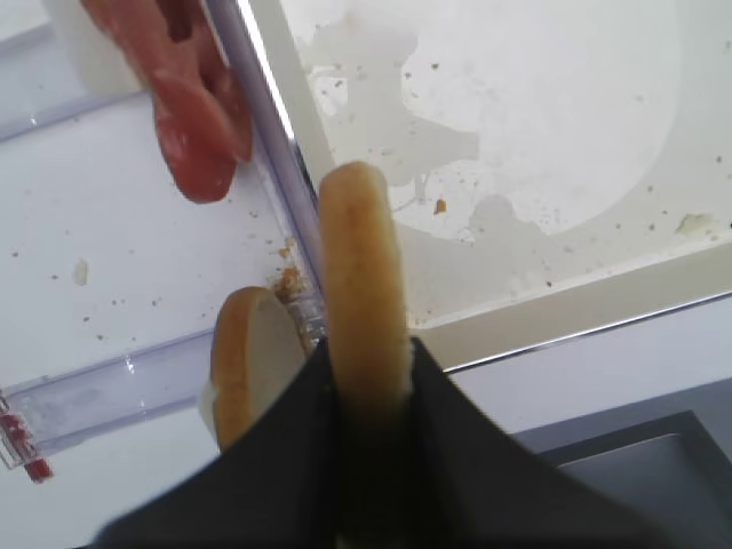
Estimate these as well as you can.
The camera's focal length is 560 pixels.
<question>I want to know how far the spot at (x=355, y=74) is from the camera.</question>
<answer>22.0 centimeters</answer>
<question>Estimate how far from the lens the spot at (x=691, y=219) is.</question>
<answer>24.1 centimeters</answer>
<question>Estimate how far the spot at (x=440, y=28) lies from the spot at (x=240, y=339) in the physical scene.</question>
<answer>13.7 centimeters</answer>
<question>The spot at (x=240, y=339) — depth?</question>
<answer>18.4 centimeters</answer>
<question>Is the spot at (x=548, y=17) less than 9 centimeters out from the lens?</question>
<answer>no</answer>
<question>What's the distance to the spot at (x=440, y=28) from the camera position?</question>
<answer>21.5 centimeters</answer>
